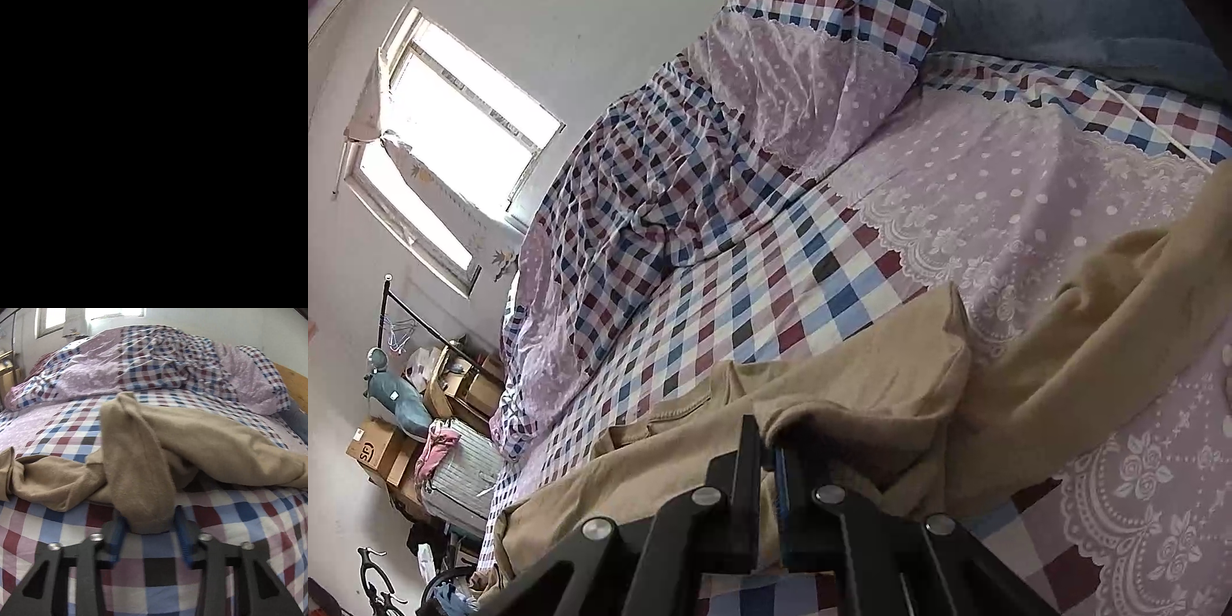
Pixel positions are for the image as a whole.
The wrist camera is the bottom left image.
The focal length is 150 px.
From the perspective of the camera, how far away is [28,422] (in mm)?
307

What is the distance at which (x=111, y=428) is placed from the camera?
11.1cm

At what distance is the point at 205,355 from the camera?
623 mm

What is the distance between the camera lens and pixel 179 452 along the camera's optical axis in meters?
0.128

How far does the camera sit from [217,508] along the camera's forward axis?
134mm

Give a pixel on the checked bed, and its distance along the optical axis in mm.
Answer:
(62, 441), 227 mm

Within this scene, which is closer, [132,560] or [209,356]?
[132,560]

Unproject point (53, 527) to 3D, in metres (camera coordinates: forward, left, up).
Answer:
(0.101, 0.093, -0.059)

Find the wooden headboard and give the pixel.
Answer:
[306,396]

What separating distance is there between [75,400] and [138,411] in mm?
412

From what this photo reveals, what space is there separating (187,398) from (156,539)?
0.465 metres

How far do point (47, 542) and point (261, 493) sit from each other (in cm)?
25.7

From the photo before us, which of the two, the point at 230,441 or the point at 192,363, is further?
the point at 192,363

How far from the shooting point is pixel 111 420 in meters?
0.112

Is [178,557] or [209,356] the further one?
[209,356]

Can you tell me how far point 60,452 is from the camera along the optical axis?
204mm

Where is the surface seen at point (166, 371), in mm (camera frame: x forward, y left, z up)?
(498, -53, 363)

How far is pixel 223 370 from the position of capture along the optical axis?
0.599 m

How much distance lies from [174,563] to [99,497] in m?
0.086
